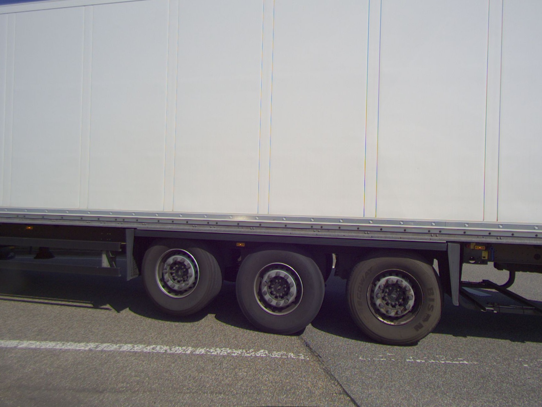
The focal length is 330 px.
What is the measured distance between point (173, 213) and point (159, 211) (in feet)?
0.69

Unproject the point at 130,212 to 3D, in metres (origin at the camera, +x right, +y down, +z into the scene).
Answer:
(-1.78, 0.11, 4.32)

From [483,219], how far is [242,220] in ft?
9.22

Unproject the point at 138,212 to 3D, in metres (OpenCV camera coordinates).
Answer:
(-1.67, 0.11, 4.29)

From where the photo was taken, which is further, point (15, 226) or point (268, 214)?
point (15, 226)

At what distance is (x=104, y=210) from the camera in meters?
4.43

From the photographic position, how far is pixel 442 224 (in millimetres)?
3374

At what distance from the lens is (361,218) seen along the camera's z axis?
12.8 ft

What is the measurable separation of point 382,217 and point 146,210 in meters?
2.84

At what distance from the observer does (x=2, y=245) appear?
4.96m

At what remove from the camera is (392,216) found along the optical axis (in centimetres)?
387

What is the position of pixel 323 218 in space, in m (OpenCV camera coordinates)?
(0.58, 0.16, 3.68)

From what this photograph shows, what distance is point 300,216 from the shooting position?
3.75 m

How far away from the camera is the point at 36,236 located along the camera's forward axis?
533 cm

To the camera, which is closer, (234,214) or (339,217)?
(339,217)

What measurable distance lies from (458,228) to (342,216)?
1327 millimetres

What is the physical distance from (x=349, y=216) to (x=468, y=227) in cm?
130

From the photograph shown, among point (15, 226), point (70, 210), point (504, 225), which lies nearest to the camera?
point (504, 225)

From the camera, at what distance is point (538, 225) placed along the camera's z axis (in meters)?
3.17

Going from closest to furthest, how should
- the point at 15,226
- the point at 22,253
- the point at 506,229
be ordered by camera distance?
1. the point at 506,229
2. the point at 15,226
3. the point at 22,253

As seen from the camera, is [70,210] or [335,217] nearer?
[335,217]

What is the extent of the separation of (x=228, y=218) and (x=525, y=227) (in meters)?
3.23

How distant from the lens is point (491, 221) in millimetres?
3274
